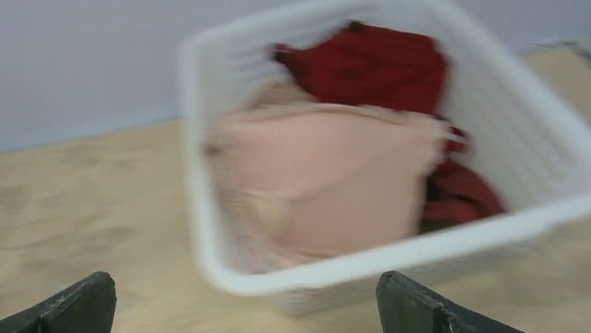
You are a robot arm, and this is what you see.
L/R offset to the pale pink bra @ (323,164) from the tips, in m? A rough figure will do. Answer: 0.05m to the right.
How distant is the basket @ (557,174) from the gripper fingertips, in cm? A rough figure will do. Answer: About 27cm.
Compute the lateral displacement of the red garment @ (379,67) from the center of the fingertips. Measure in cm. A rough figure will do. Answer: 12cm to the right.
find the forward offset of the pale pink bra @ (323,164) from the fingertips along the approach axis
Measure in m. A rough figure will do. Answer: About 0.14m.
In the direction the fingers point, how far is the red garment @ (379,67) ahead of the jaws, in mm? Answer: About 299mm.
